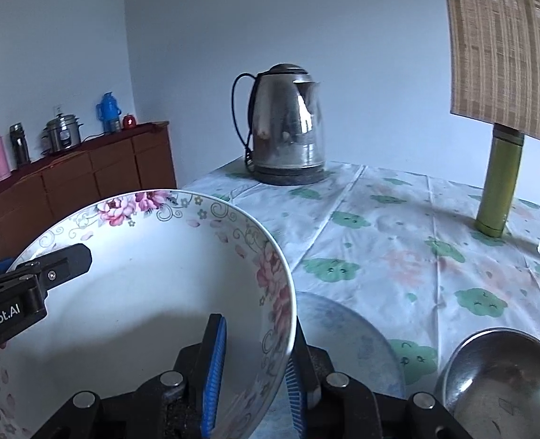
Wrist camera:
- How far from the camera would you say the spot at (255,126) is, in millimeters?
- 595 mm
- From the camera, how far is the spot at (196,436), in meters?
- 0.057 m
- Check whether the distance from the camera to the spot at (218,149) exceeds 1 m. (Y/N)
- Y
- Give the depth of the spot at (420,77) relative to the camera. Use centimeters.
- 135.8 cm
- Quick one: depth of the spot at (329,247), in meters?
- 0.362 m
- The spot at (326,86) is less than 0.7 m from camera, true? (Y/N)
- N
